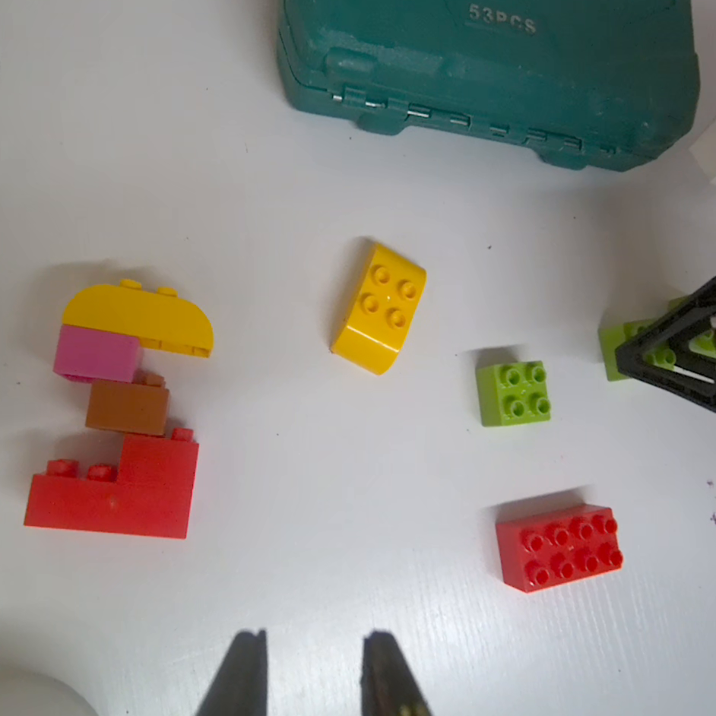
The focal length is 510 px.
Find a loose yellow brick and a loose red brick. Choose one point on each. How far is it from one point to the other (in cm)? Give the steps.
Loose yellow brick: pixel (378, 308), depth ~ 26.0 cm
Loose red brick: pixel (560, 548), depth ~ 27.1 cm
Offset across the image ~ 15.3 cm
Depth offset = 27.1 - 26.0 = 1.1 cm
Distance = sqrt(offset across the image**2 + depth offset**2) = sqrt(15.3**2 + 1.1**2) = 15.3 cm
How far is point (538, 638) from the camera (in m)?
0.28
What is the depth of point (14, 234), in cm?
24.0
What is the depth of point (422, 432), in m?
0.28
